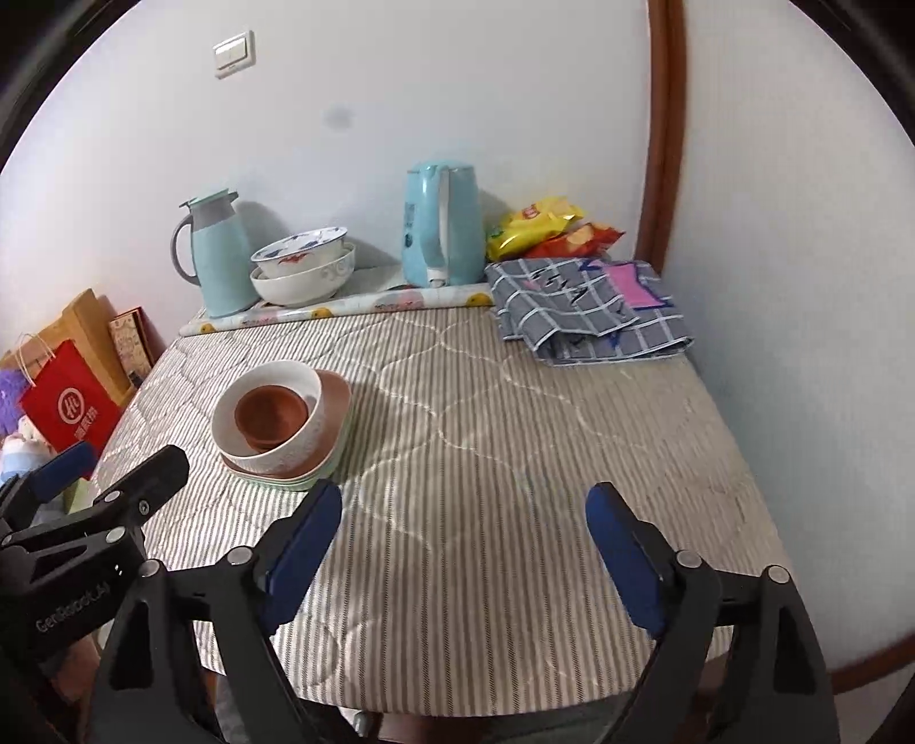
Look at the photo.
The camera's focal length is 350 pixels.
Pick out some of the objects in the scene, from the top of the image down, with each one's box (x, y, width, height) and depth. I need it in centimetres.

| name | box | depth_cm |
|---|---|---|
| blue electric kettle | [403, 161, 83, 126] | 49.9 |
| blue electric kettle | [170, 189, 90, 129] | 49.0 |
| yellow snack bag | [487, 197, 97, 65] | 54.9 |
| red snack bag | [524, 223, 101, 35] | 48.0 |
| white bowl | [252, 227, 95, 52] | 46.9 |
| white bowl | [250, 244, 105, 63] | 49.5 |
| gray plaid cloth | [486, 259, 207, 107] | 45.2 |
| white bowl | [211, 360, 114, 115] | 32.9 |
| brown plate | [220, 369, 132, 111] | 34.7 |
| brown bowl | [234, 385, 75, 69] | 30.2 |
| green plate | [230, 411, 122, 81] | 29.3 |

